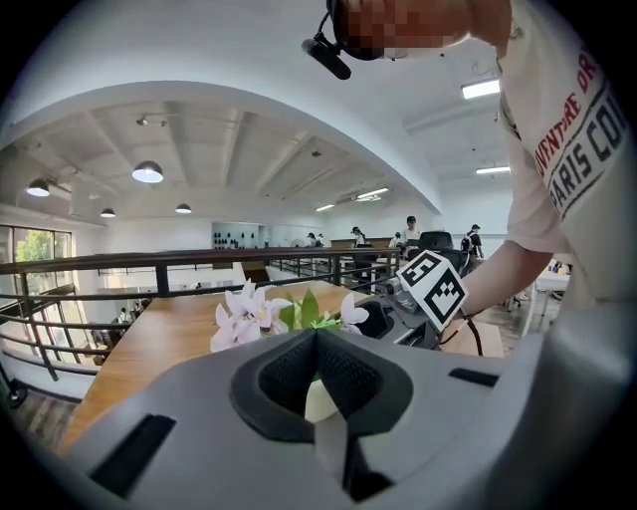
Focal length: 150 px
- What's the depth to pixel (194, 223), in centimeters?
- 468 centimeters
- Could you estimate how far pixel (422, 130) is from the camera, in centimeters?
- 218 centimeters
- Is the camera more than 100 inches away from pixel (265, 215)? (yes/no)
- Yes
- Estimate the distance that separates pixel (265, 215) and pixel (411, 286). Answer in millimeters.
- 6612 millimeters
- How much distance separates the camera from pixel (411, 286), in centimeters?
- 18 centimeters
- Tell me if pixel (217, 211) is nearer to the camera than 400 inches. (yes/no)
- Yes
